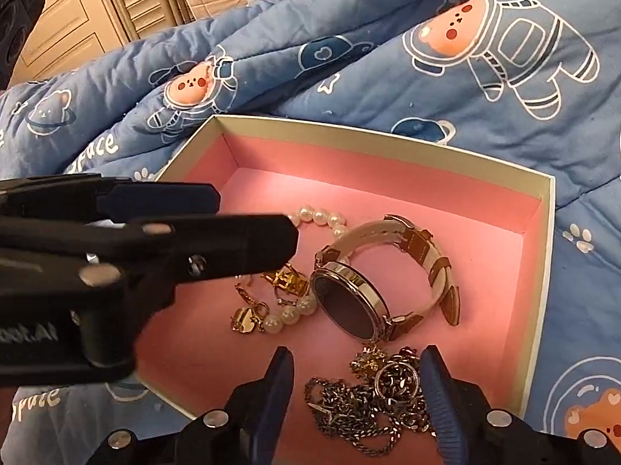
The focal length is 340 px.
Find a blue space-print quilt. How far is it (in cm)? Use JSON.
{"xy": [565, 49], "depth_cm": 12.1}
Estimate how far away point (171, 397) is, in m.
0.11
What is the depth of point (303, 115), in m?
0.24
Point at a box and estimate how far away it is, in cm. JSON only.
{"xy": [485, 210], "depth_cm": 17.1}
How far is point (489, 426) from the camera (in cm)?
7.3
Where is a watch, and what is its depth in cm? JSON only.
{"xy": [345, 294], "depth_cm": 13.6}
